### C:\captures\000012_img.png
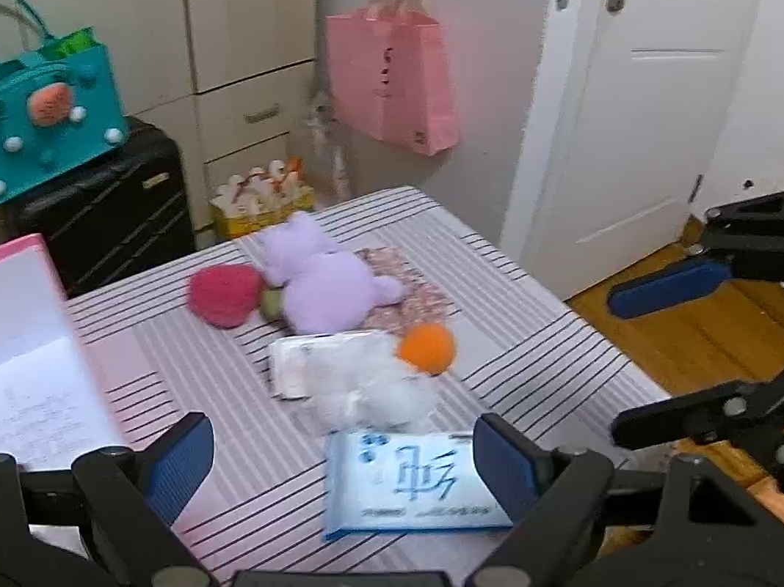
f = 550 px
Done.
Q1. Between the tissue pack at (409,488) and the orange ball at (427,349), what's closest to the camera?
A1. tissue pack

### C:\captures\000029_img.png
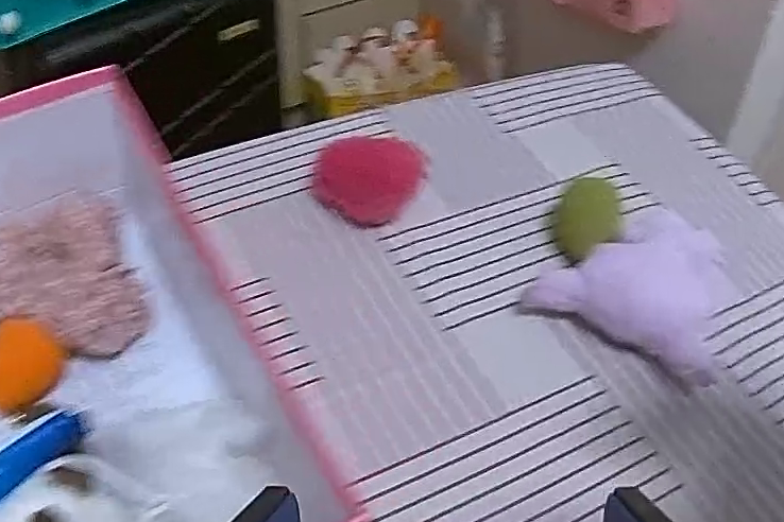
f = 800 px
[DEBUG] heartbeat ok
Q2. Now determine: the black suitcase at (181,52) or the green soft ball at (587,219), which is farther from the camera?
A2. black suitcase

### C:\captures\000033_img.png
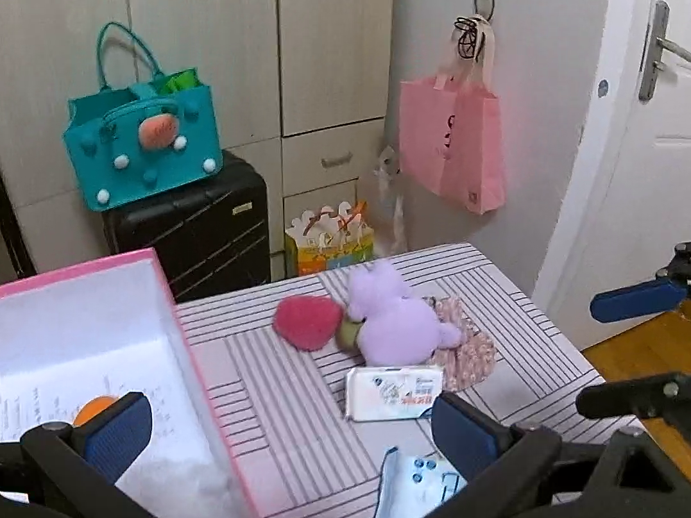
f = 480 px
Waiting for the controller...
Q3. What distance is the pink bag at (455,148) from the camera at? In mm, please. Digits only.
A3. 1012

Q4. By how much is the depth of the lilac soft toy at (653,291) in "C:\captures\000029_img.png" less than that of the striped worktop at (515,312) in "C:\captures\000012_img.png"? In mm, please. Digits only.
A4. 72

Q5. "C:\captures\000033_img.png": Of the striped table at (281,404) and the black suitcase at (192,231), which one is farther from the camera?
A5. black suitcase

